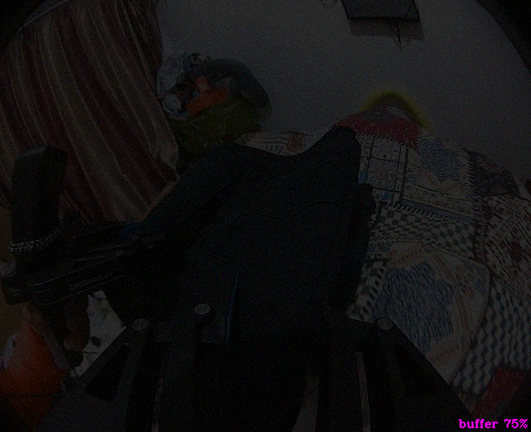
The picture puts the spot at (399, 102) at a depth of eighty-one centimetres.
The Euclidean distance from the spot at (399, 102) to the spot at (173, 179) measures one hundred sixty-two centimetres.
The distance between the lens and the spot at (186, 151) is one hundred fifty-five centimetres.
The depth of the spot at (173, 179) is one hundred forty-four centimetres.
